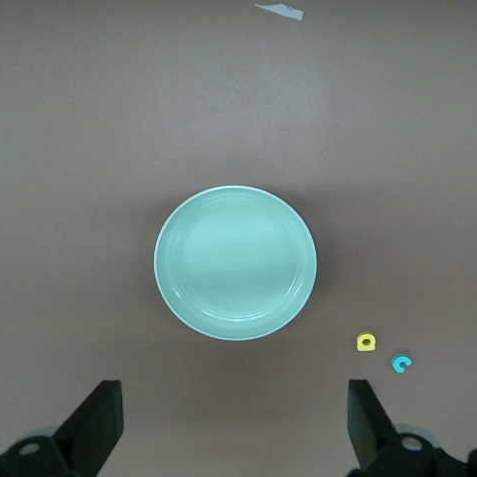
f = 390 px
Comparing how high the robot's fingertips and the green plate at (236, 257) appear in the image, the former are lower.
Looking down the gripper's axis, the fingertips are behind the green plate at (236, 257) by 13.0 inches.
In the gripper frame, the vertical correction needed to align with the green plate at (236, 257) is 0.6 inches up.
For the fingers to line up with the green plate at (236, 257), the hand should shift 0.8 inches to the left.
